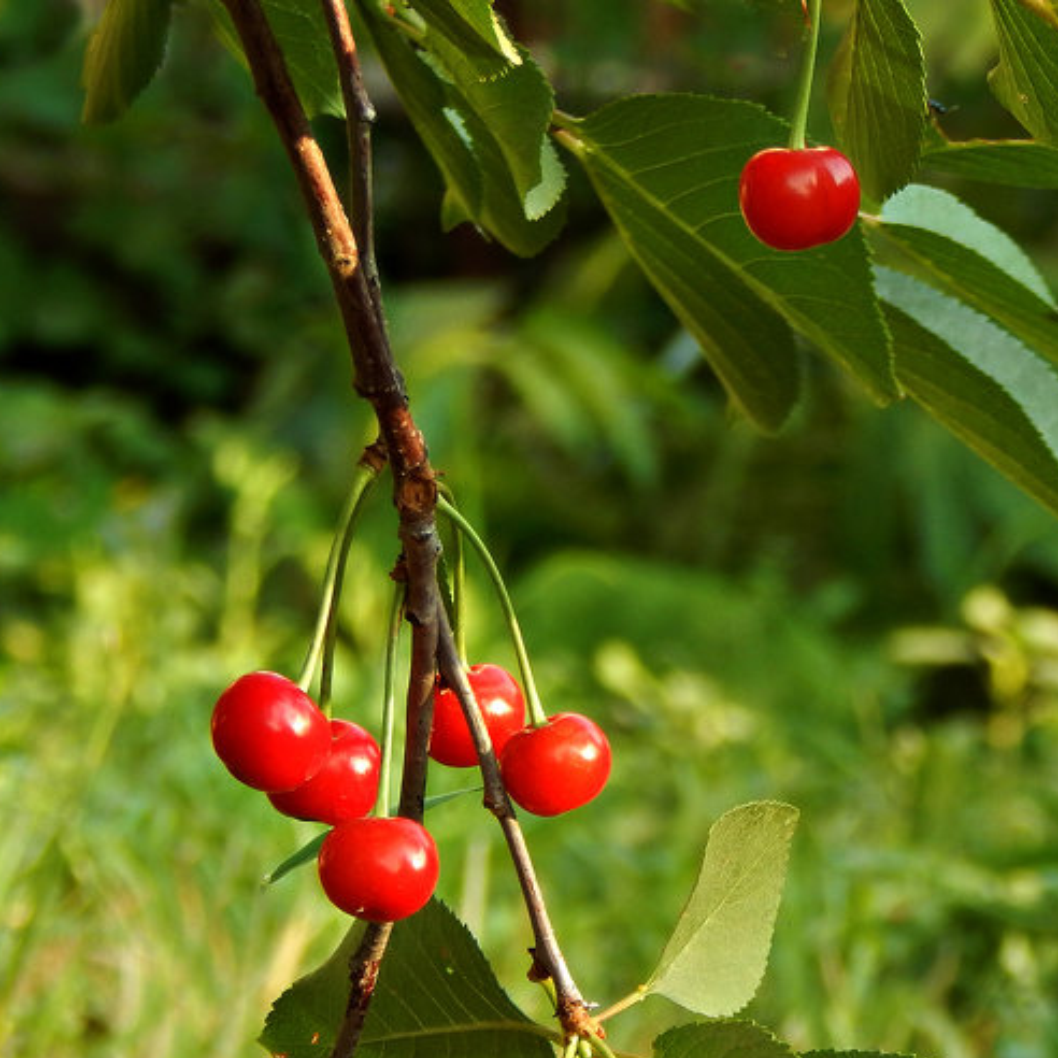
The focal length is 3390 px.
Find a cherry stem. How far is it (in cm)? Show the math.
Location: (504, 611)
Endpoints: (446, 497), (536, 721)
Size in the image = sqrt((536 - 446)^2 + (721 - 497)^2) = 241 px
Physical size ≈ 3.8 cm
Distance from the camera = focal length * physical size / size in the image = 3390 * 3.8 / 241 = 53.5 cm
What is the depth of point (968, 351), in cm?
54.9
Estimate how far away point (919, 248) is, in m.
0.553
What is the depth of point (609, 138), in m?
0.531
